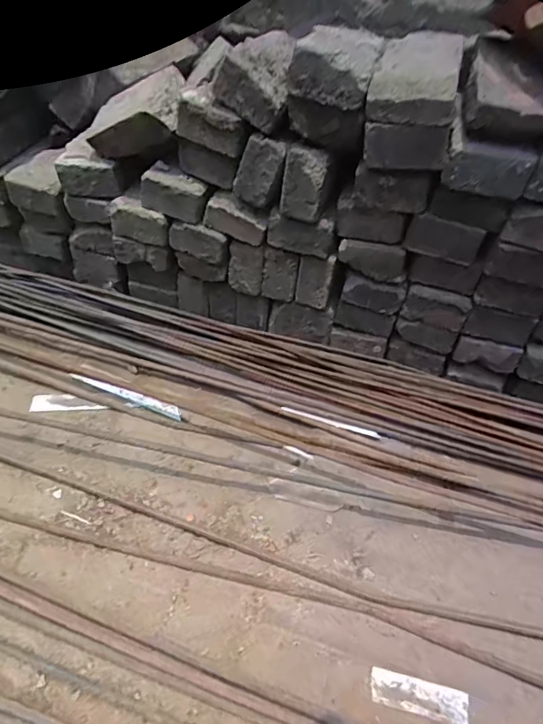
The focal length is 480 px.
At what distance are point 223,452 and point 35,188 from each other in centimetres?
57.0

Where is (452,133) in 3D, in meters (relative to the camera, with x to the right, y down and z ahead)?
(0.241, -0.304, 0.643)

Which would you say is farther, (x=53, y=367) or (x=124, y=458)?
(x=53, y=367)

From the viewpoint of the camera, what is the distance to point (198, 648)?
571 mm

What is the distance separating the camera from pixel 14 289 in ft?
3.194

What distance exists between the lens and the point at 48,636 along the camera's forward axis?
560 millimetres

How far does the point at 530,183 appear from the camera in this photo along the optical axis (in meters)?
0.619

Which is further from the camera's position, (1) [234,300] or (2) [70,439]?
(1) [234,300]

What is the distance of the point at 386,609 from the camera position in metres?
0.611

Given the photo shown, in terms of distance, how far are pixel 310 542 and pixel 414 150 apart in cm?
54.4

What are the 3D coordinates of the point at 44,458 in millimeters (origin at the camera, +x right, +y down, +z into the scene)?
(-344, 146, 730)

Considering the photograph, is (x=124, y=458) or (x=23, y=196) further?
(x=23, y=196)

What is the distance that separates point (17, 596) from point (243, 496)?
30.5cm

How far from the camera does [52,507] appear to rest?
2.208ft

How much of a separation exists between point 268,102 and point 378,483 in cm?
57.0

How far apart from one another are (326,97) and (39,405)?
63.8 cm

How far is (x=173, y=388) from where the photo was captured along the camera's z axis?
33.26 inches

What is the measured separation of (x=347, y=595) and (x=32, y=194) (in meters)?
0.837

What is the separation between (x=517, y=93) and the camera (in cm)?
57.3

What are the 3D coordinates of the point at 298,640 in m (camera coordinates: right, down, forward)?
(0.032, 0.336, 0.582)

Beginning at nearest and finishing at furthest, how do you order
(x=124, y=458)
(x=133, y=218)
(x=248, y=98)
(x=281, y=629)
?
(x=281, y=629) → (x=248, y=98) → (x=124, y=458) → (x=133, y=218)

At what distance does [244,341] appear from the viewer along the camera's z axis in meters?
0.896

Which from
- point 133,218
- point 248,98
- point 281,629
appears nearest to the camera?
point 281,629
